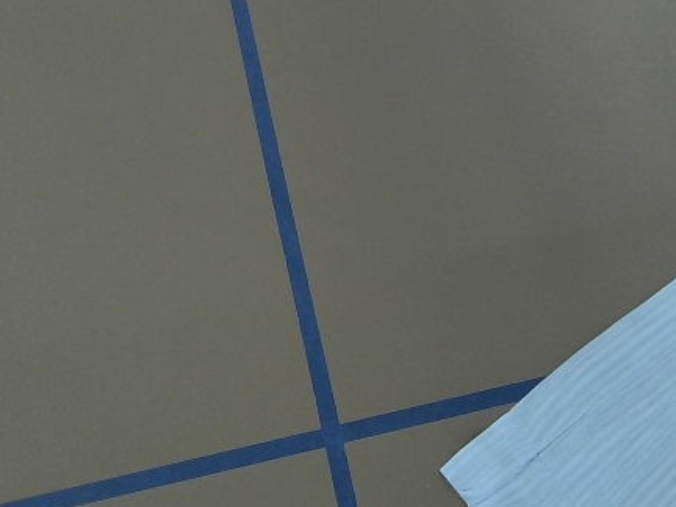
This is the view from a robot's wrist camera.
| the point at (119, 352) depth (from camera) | 15.7 inches. |
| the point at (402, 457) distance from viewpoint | 14.8 inches. |
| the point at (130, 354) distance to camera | 15.7 inches. |
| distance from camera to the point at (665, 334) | 15.4 inches. |
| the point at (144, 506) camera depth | 14.7 inches. |
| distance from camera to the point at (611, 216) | 16.2 inches. |
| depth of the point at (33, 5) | 18.4 inches. |
